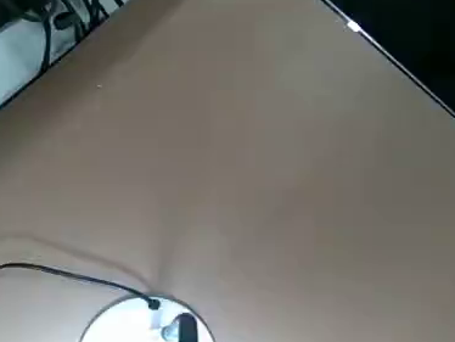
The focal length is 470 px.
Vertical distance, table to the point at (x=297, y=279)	0.000 metres
